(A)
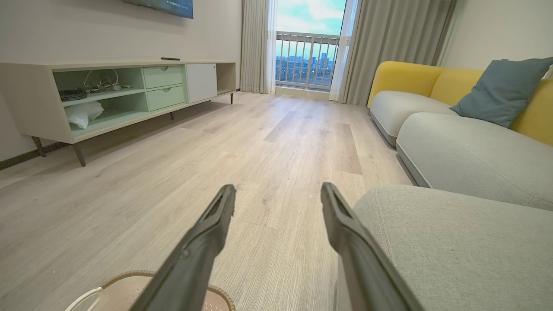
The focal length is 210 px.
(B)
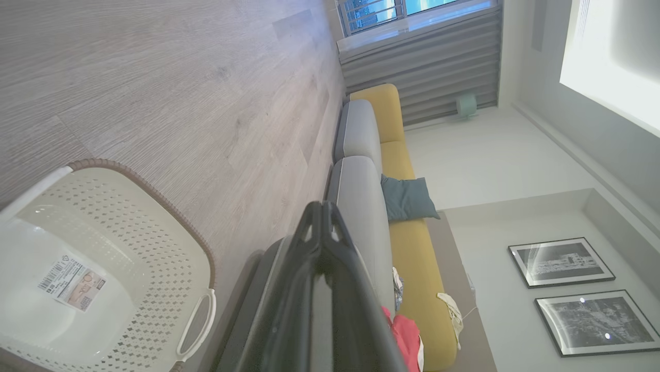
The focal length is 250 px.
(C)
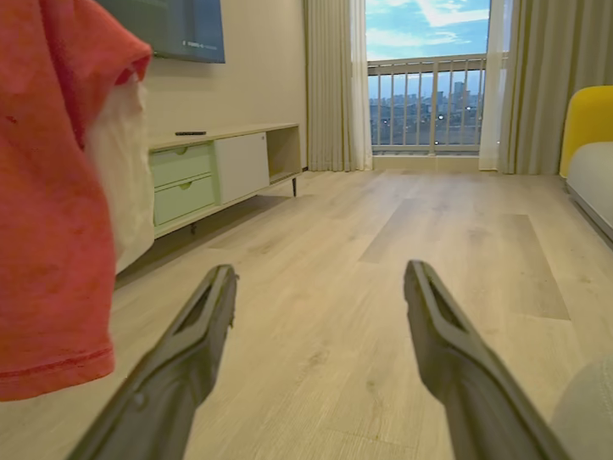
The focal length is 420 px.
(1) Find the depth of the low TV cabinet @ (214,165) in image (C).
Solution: About 6.4 ft.
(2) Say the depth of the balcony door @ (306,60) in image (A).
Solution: The balcony door @ (306,60) in image (A) sits about 12.1 ft away.
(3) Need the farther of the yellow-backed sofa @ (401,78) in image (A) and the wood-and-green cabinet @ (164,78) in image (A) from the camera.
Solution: The yellow-backed sofa, by depth.
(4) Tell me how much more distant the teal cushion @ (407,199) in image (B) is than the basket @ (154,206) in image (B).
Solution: The teal cushion @ (407,199) in image (B) sits 5.5 ft further back.
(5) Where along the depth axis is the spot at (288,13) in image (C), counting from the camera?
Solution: It's roughly 11.2 ft from the lens.
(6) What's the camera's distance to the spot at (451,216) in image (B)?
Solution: Close to 8.5 ft.
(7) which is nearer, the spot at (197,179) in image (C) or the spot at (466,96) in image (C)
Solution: The spot at (197,179) in image (C), I think.
